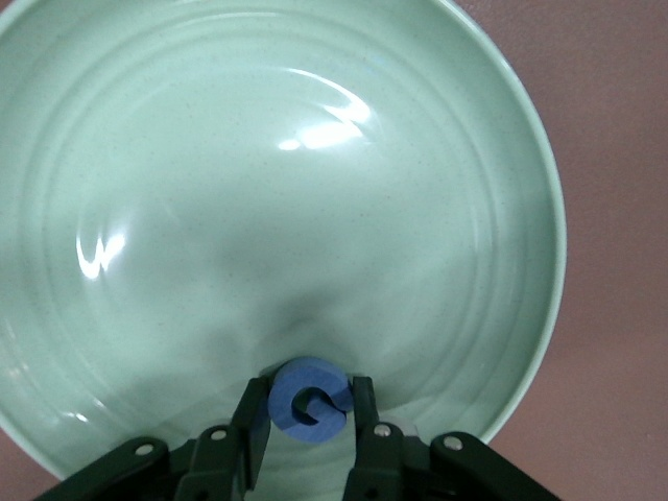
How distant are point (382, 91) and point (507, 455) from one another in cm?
15.7

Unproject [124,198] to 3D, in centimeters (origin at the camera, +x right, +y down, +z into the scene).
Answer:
(-7.4, -1.9, 14.1)

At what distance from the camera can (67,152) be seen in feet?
0.445

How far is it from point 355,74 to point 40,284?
0.132 meters

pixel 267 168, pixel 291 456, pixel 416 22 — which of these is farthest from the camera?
pixel 291 456

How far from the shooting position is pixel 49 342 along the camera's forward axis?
14.5cm

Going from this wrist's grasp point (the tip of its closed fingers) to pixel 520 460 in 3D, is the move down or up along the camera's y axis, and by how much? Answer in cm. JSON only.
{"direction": "down", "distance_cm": 3.1}

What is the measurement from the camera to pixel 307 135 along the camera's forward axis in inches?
5.42

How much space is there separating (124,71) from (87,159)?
1.27 inches

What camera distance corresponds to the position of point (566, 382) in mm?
166

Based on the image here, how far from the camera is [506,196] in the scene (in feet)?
0.440

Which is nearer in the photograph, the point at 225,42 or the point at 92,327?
the point at 225,42

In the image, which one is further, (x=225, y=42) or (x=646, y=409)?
(x=646, y=409)

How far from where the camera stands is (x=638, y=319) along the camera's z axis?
160 millimetres

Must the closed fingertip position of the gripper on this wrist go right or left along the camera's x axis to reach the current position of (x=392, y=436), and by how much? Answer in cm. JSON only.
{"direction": "right", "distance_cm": 2.7}

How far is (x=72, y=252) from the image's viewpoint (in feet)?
0.471

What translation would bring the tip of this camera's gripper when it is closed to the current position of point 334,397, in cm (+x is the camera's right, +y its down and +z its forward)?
(1.0, -0.6, -1.5)

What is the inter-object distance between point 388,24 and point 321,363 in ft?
0.381

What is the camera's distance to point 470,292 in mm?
148

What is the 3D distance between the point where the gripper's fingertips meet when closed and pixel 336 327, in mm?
35

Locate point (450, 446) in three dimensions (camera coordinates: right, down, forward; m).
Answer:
(0.030, 0.051, 0.106)

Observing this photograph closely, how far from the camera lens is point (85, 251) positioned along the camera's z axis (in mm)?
144

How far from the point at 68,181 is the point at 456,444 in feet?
0.488

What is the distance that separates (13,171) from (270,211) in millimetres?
84

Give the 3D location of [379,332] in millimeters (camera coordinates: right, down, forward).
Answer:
(16, 31, 154)

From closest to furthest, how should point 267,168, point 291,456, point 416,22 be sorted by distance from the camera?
point 416,22 < point 267,168 < point 291,456

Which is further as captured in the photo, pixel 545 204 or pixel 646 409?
pixel 646 409
